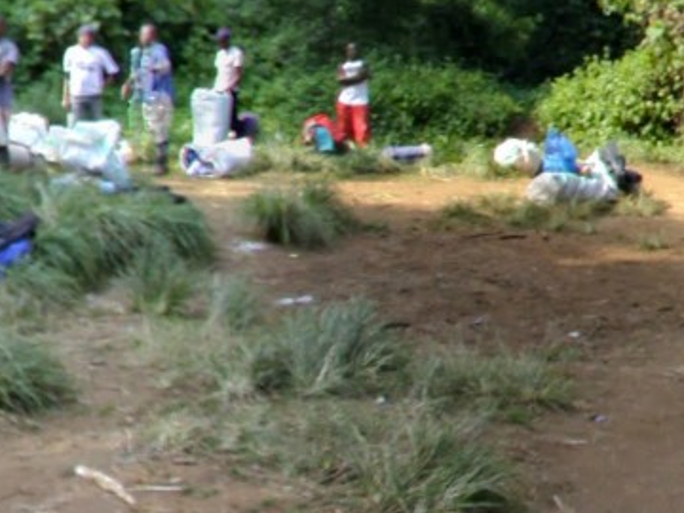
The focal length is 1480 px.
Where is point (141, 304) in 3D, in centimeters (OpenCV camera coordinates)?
(-105, 25, 775)

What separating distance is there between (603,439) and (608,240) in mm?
4861

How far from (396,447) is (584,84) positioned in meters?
12.5

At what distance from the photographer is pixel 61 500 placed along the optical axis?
17.0 ft

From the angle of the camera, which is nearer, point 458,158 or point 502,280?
point 502,280

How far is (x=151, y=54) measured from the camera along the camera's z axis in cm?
1410

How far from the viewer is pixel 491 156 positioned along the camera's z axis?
14.9 m

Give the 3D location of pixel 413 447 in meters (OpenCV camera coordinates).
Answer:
(0.25, 0.68, 5.30)

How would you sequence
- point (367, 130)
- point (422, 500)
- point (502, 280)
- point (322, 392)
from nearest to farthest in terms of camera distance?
point (422, 500)
point (322, 392)
point (502, 280)
point (367, 130)

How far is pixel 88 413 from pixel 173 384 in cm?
46

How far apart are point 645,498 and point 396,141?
11.6 metres

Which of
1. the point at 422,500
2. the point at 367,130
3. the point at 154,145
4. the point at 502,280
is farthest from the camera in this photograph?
the point at 367,130

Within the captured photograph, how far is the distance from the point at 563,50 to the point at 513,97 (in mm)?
3584

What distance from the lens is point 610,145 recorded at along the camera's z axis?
13.3 metres

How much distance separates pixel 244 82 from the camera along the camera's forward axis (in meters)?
18.2

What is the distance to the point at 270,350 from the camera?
21.3 feet

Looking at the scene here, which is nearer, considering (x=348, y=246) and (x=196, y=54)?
(x=348, y=246)

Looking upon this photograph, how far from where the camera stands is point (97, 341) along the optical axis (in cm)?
714

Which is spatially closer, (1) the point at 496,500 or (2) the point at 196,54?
(1) the point at 496,500

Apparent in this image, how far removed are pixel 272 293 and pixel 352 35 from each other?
1143 cm

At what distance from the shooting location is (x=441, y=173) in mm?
14567

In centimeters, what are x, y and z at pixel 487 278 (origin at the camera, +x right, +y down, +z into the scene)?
(92, 14, 943)

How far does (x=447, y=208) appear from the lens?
11.8 metres
